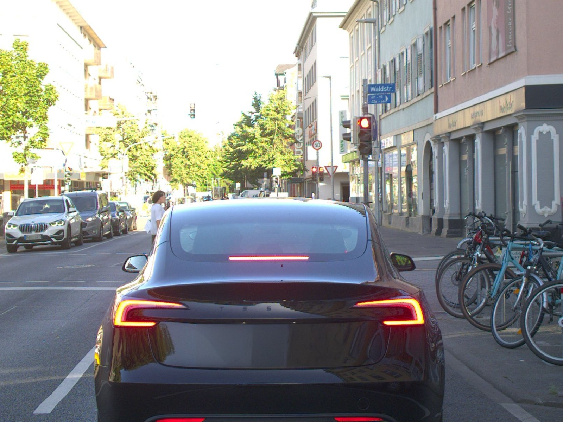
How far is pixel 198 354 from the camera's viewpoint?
580 centimetres

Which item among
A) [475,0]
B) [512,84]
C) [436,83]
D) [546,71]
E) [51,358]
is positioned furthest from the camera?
[436,83]

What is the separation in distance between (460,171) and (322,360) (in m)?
32.2

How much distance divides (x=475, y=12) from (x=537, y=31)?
7827mm

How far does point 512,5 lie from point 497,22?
2.03 meters

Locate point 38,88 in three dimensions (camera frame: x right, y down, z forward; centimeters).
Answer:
(-1048, -522, 5178)

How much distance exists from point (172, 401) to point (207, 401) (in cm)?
17

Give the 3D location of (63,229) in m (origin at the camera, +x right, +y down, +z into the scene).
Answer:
(-6.25, 0.52, 34.41)

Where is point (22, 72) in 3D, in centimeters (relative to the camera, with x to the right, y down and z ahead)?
(-957, -509, 4441)

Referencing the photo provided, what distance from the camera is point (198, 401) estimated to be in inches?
226

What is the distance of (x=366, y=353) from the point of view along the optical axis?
567cm

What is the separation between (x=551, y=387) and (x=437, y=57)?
3359 centimetres

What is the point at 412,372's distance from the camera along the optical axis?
5.73m

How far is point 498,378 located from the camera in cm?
977

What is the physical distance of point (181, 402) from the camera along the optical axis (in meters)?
5.70

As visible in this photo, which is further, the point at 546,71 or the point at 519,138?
the point at 519,138

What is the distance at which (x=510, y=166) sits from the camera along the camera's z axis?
3235 cm

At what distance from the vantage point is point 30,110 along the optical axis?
1737 inches

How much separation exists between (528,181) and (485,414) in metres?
22.5

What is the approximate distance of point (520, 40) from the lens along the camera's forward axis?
1138 inches

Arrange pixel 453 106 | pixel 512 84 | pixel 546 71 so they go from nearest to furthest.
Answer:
pixel 546 71
pixel 512 84
pixel 453 106

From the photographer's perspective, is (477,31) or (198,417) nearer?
(198,417)

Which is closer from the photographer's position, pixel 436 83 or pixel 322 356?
pixel 322 356
